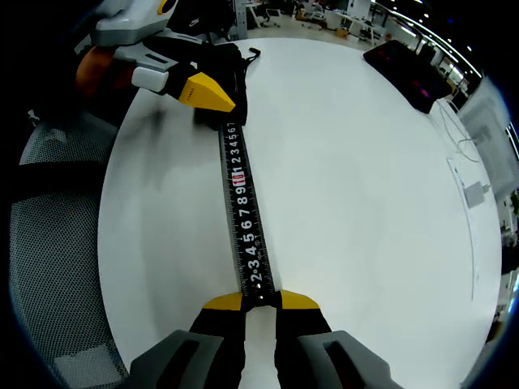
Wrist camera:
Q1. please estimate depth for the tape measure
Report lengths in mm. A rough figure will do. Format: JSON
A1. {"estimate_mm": 117}

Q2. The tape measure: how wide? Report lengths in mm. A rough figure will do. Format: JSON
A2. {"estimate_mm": 23}

